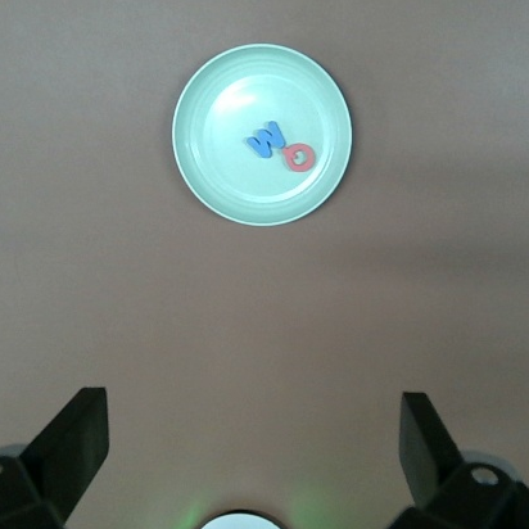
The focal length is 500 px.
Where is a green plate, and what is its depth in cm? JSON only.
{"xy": [208, 153], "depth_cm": 57.4}
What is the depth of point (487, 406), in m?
0.66
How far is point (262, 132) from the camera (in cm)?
56.6
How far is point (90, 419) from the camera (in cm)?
13.7
